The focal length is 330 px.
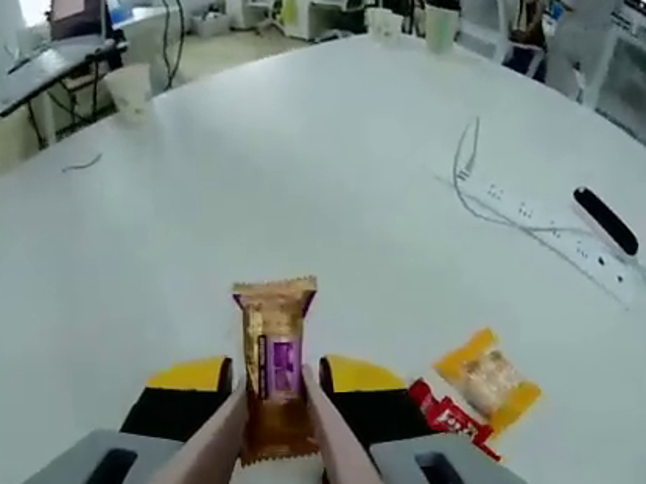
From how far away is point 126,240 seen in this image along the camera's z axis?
0.266m

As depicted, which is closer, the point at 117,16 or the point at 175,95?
the point at 175,95

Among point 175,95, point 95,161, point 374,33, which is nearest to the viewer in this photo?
point 95,161

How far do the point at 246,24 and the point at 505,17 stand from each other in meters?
3.411

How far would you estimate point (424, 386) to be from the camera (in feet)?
0.623

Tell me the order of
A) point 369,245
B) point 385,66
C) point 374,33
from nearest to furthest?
1. point 369,245
2. point 385,66
3. point 374,33

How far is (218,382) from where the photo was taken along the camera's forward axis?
0.286 feet

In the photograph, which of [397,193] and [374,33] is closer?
[397,193]

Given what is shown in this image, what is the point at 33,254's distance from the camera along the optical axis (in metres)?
0.242

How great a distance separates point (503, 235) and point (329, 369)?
0.850ft

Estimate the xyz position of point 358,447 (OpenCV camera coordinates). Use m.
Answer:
(0.009, 0.045, 0.063)

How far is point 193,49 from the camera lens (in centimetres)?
314.6

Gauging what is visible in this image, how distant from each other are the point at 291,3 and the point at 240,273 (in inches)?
147.48

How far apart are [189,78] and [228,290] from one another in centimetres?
286.4

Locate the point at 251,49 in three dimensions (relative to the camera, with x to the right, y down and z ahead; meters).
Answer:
(-0.714, -2.042, 3.005)

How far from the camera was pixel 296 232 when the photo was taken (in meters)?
0.283

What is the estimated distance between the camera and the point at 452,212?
1.003 feet

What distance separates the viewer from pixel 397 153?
14.53 inches

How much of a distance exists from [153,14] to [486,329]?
2.137m

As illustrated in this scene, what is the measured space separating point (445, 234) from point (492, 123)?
0.910 ft

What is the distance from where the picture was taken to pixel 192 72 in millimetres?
2562

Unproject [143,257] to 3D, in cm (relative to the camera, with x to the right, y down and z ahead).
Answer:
(-15.3, 1.7, 25.5)
